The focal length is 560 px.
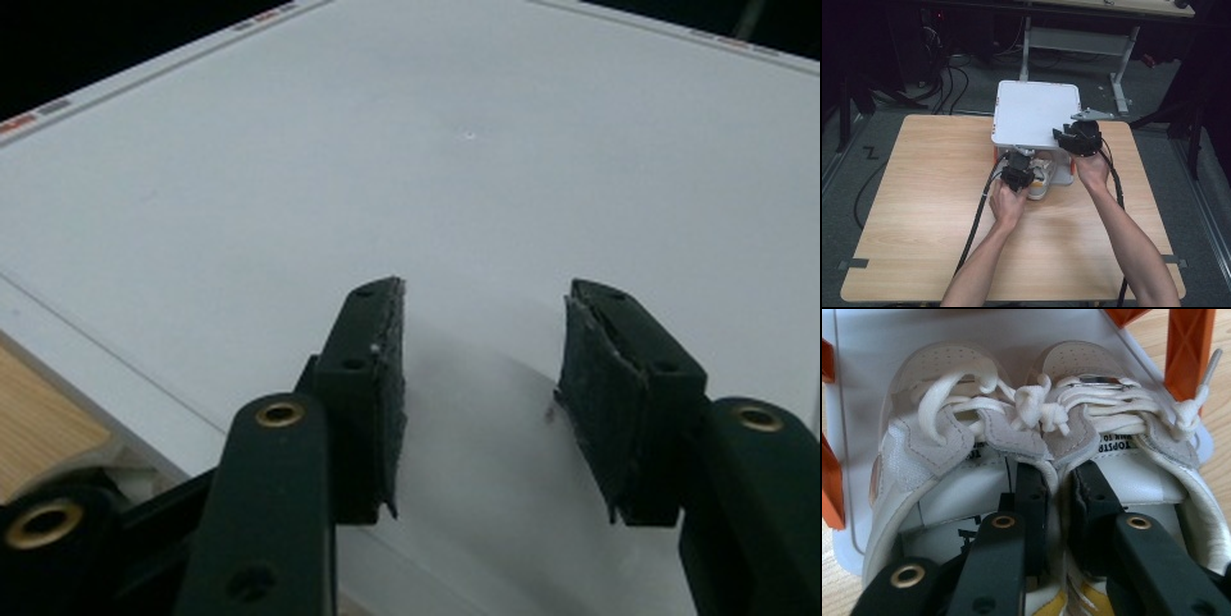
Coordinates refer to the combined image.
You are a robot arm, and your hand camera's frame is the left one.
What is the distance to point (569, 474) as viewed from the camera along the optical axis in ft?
0.35

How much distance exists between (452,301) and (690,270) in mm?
65

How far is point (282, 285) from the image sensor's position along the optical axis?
139mm

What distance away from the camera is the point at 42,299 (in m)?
0.13

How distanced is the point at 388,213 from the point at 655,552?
10.7 cm

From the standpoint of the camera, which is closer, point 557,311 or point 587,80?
point 557,311

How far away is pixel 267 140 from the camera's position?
183 millimetres

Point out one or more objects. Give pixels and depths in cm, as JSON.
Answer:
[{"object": "white top plate", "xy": [411, 155], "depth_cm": 17.9}]

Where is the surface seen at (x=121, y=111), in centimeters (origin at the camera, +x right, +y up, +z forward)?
(-9.6, 6.5, 19.0)

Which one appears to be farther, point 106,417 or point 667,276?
point 667,276

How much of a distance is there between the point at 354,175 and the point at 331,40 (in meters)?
0.10

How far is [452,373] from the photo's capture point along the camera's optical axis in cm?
12.2

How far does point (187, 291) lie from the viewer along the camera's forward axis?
0.449ft

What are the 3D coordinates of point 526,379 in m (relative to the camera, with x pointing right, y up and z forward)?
(0.026, -0.016, 0.122)

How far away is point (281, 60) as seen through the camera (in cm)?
21.9

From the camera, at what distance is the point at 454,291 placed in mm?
140

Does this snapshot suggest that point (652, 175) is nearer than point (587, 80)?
Yes

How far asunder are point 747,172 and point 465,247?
0.10m
